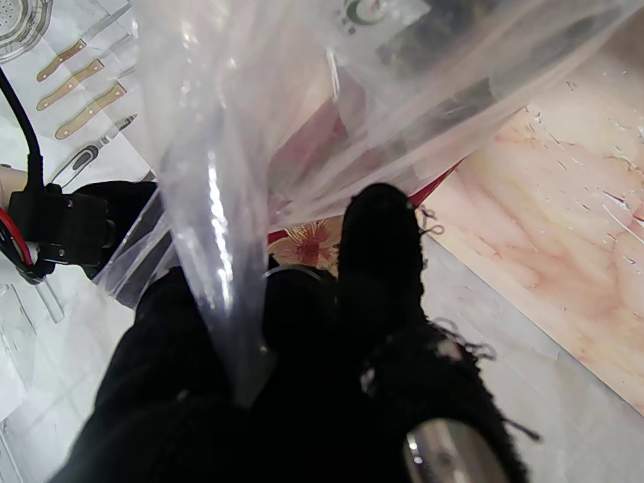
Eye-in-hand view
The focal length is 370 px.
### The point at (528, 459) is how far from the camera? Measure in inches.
17.3 inches

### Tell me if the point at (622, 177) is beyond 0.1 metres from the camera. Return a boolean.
true

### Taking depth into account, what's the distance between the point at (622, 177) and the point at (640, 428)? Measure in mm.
412 millimetres

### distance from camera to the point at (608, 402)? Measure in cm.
45.5 centimetres

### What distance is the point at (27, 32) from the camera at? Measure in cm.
70.7 centimetres

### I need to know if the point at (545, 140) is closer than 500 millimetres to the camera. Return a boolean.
true

